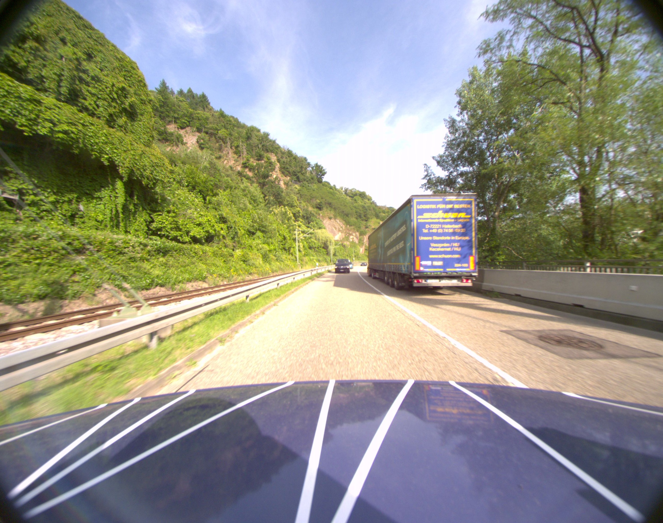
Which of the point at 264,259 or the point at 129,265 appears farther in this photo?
the point at 264,259

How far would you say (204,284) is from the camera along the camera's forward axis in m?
15.8

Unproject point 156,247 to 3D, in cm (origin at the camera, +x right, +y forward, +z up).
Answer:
(-1021, 1347, 99)

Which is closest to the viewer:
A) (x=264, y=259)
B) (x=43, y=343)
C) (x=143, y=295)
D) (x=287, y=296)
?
(x=43, y=343)

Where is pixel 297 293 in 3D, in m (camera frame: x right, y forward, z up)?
(-1.92, 12.54, -1.55)

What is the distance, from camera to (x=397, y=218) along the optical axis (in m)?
11.3

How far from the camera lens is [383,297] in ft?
34.3

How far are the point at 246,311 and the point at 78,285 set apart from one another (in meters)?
7.68

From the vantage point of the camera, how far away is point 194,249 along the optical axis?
1674 cm

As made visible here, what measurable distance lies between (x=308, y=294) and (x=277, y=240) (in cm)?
2866

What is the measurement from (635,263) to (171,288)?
18687 mm

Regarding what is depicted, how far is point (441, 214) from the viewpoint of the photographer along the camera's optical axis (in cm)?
803

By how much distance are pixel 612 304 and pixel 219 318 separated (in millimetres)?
9502

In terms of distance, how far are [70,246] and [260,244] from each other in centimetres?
2478

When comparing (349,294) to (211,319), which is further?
(349,294)

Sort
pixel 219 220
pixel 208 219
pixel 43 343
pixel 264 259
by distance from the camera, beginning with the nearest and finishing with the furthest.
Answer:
pixel 43 343
pixel 208 219
pixel 219 220
pixel 264 259

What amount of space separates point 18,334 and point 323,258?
209 feet

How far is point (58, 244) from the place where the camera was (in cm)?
919

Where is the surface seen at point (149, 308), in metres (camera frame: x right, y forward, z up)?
(-6.29, 8.00, -1.52)

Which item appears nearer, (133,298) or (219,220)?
(133,298)

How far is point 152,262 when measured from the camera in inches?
514

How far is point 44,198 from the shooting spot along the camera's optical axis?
39.4 ft

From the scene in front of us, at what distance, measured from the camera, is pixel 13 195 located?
35.4ft
